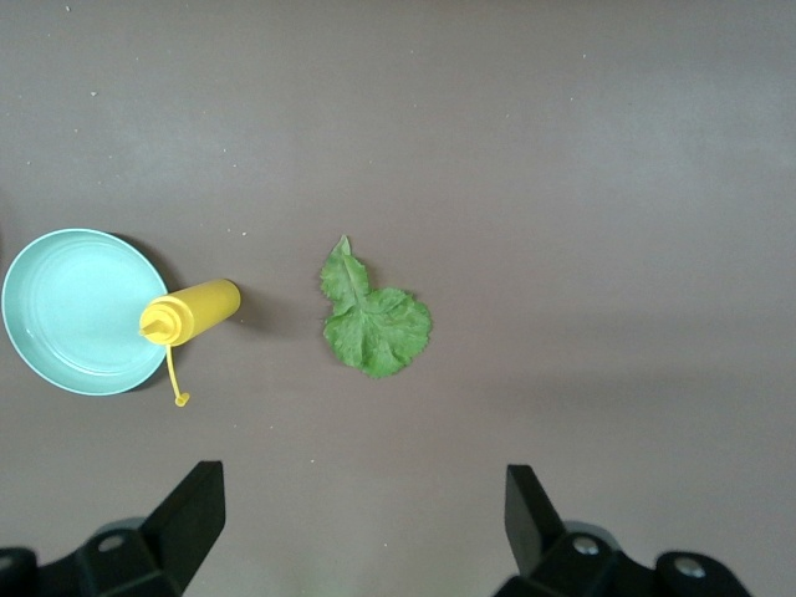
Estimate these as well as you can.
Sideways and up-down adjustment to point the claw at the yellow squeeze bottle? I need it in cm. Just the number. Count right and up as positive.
(-18.6, +1.4)

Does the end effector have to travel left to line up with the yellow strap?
Yes

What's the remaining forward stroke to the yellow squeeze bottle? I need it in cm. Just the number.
26.6

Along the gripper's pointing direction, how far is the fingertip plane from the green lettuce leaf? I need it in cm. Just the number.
40.6

